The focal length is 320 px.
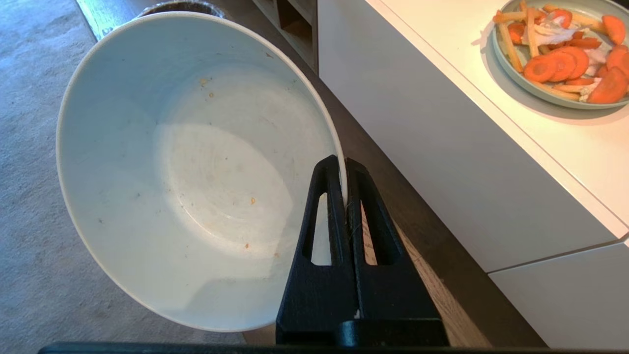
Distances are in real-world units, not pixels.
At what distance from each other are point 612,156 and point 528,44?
175 mm

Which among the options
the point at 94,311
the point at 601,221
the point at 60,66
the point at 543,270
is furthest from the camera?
the point at 60,66

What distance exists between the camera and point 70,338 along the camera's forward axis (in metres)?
0.669

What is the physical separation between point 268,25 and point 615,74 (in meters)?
0.924

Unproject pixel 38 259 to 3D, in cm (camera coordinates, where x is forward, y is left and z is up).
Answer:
(73.9, 65.1, -19.1)

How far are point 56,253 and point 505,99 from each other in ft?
3.172

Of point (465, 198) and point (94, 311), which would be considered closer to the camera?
point (465, 198)

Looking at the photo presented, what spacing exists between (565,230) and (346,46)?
460 mm

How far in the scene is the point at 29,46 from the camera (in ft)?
3.329

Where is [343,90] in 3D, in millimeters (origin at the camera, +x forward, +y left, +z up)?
(726, -67, 204)

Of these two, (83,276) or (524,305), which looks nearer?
(524,305)

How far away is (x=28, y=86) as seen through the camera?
949mm

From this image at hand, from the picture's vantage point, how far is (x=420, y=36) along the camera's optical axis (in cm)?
45.4

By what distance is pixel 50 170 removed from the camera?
0.834 meters

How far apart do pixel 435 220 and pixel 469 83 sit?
42.2cm

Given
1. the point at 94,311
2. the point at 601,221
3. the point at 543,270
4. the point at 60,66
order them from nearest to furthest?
the point at 601,221 → the point at 543,270 → the point at 94,311 → the point at 60,66

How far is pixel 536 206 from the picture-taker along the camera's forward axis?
1.339ft

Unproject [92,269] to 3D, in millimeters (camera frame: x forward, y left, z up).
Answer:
(727, 514, -211)

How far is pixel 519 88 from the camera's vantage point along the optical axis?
411mm

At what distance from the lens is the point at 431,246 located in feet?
2.427

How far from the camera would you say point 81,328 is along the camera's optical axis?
0.679 meters

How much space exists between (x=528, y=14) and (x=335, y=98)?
1.740 feet

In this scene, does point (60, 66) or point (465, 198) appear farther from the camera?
point (60, 66)
